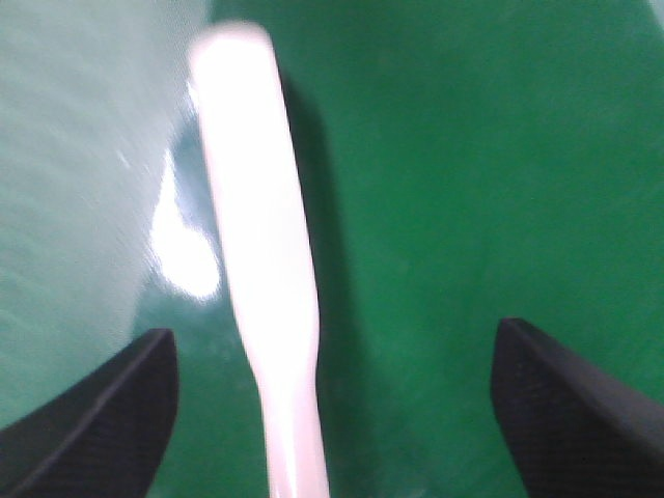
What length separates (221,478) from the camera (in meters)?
0.265

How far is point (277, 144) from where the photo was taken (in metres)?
0.222

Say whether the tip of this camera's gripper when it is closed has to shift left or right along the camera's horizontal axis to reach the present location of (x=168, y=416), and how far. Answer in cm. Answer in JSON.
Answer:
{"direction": "left", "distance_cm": 3.6}

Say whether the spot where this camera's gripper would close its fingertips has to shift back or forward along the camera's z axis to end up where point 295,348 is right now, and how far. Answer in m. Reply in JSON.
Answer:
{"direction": "forward", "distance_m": 0.087}

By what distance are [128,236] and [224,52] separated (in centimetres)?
11.2

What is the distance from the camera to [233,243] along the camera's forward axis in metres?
0.220

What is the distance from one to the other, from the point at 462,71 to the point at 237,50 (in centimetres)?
12.7

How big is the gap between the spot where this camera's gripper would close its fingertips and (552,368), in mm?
48

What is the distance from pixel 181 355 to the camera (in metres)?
0.269

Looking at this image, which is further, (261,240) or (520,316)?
(520,316)

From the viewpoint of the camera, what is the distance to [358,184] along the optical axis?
0.909 ft

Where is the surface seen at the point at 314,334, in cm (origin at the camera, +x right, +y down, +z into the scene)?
(-0.7, 4.2, 21.1)

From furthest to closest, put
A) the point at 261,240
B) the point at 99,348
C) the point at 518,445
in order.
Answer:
the point at 99,348 > the point at 261,240 > the point at 518,445

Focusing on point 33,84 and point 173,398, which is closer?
point 173,398

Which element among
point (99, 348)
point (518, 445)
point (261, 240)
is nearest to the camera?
point (518, 445)

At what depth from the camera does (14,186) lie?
0.269m

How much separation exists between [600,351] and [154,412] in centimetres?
24.7

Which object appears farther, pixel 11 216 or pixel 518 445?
pixel 11 216

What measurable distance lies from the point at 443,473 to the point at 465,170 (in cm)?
15.9

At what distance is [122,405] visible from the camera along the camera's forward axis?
91mm

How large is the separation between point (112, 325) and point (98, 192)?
0.070m

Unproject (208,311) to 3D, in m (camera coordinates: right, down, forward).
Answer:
(-0.065, 0.042, 0.270)

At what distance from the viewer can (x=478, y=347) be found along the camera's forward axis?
0.272 metres

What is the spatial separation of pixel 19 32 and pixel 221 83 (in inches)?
5.29

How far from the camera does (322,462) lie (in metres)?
0.208

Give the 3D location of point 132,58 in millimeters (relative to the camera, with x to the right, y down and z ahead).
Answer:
(-107, -93, 276)

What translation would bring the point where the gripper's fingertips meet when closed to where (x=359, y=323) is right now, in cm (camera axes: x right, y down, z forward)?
(1.4, 1.8, 15.1)
